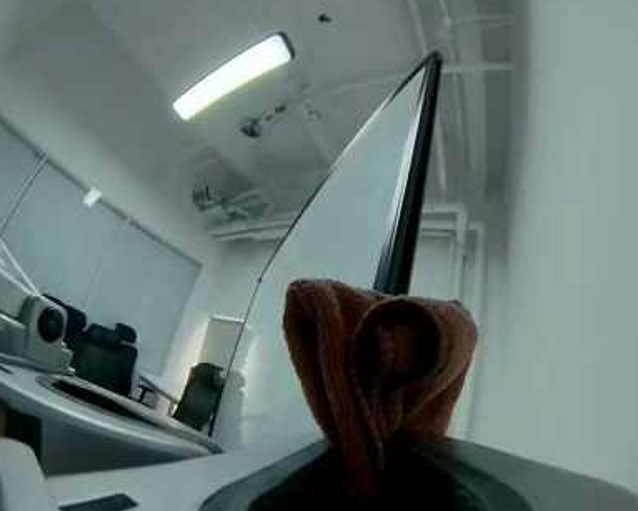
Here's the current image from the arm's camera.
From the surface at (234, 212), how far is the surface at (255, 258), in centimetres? About 73.9 centimetres, straight-line.
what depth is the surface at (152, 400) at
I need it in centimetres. Approximately 279.6 centimetres.
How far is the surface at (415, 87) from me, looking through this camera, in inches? The camera is 11.7 inches from the surface at (415, 87).
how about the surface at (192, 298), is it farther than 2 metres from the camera yes
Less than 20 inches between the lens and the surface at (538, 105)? no
